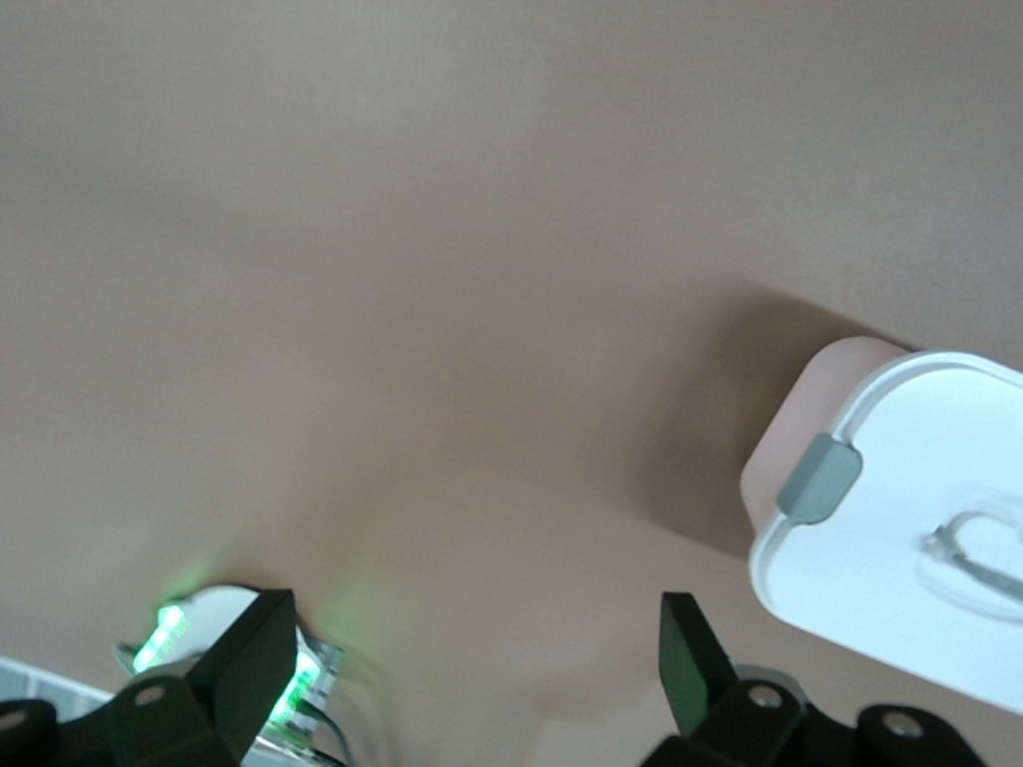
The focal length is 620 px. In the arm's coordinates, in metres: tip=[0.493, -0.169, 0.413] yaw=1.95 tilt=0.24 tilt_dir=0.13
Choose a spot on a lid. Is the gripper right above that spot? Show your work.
Lid: at (889, 550)
Spot straight below the gripper: (531, 311)
Error right in the picture ~ 0.266 m
Error up in the picture ~ -0.148 m
Picture right, in the arm's axes = (cos(yaw), sin(yaw)) = (cos(1.95), sin(1.95)) = (-0.370, 0.929)
Picture up, in the arm's axes = (-sin(yaw), cos(yaw)) = (-0.929, -0.370)
Move = error right * picture right + error up * picture up = 0.266 * (-0.370, 0.929) + (-0.148) * (-0.929, -0.370) = (0.039, 0.302) m
Target = tip + move = (0.493, -0.169) + (0.039, 0.302) = (0.532, 0.133) m
Length of the move = sqrt(0.039**2 + 0.302**2) = 0.305 m
Lined up (within 0.02 m)? 0.305 >= 0.02, so no
